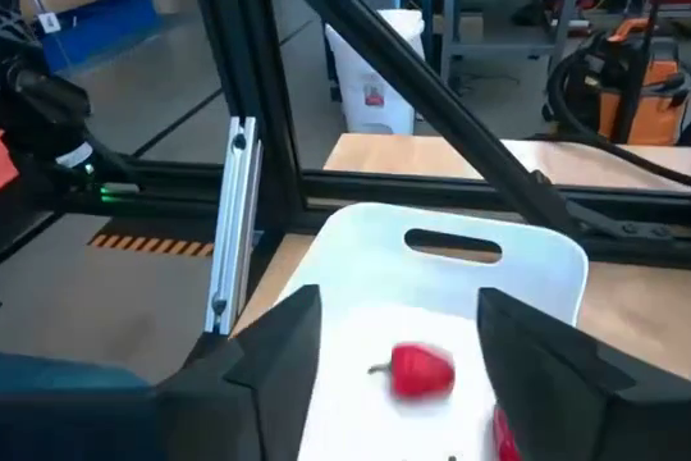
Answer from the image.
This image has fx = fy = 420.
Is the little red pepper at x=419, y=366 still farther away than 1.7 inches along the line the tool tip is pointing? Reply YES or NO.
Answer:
YES
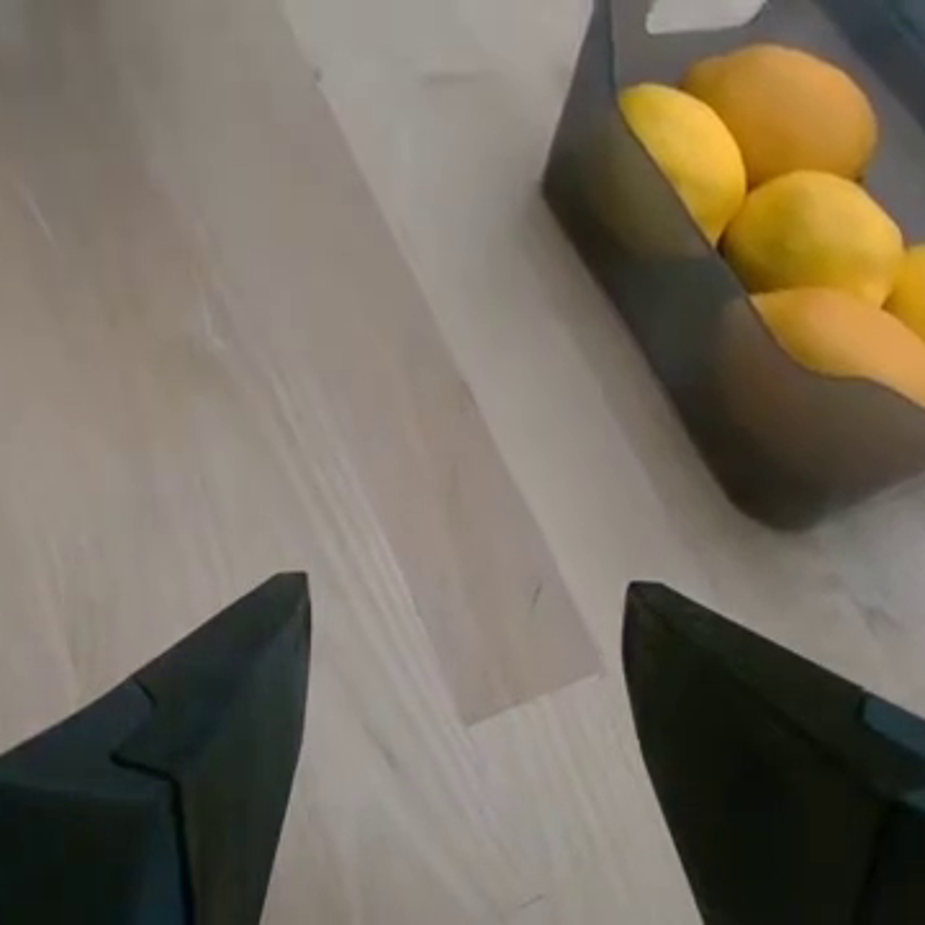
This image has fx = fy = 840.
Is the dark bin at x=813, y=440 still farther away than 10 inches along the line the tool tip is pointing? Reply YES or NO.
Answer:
NO
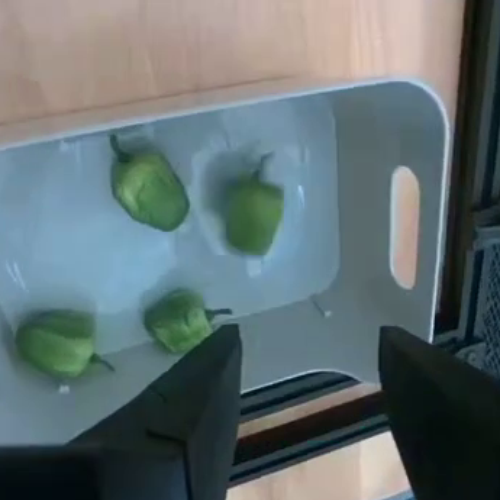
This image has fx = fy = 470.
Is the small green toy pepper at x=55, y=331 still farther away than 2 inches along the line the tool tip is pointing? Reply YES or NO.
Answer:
YES
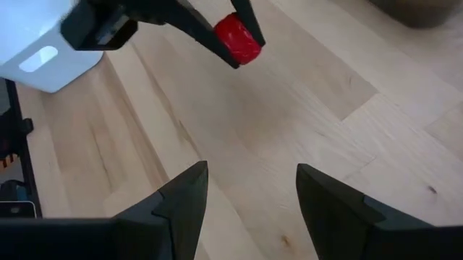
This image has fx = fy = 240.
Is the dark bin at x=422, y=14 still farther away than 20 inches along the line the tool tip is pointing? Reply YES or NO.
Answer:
NO
